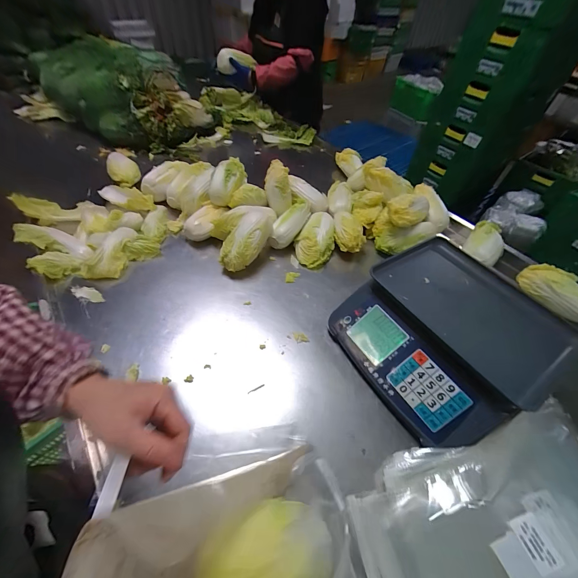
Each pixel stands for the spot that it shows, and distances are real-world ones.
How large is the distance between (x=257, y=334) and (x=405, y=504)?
37.8 centimetres

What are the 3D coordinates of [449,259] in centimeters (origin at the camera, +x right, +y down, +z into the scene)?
(35.3, -6.4, 60.1)

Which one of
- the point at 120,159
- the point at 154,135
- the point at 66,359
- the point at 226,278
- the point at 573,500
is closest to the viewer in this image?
the point at 66,359

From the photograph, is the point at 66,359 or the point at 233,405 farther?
the point at 233,405

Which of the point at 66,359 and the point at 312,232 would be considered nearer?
the point at 66,359

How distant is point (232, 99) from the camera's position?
4.511 feet

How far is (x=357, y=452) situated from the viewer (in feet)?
1.524

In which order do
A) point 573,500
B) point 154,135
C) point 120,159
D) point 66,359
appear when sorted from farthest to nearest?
1. point 154,135
2. point 120,159
3. point 573,500
4. point 66,359

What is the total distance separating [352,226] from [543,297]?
514 mm

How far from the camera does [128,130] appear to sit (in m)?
1.008

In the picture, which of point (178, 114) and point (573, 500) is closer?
point (573, 500)

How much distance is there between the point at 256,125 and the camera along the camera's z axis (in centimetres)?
130.8

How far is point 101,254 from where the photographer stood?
0.669m

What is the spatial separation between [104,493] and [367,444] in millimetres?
399

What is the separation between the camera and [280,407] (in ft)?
1.645

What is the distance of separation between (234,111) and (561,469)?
62.32 inches

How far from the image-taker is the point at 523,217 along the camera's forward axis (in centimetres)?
164.4

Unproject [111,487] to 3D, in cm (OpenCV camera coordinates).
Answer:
(-13.8, 15.4, 21.2)

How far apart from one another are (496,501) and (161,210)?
0.994 metres

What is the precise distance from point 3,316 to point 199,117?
1.134 meters

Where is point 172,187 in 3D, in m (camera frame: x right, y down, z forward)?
(-0.345, -0.301, 0.813)

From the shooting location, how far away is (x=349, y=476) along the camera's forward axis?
17.15 inches

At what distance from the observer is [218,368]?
542 mm
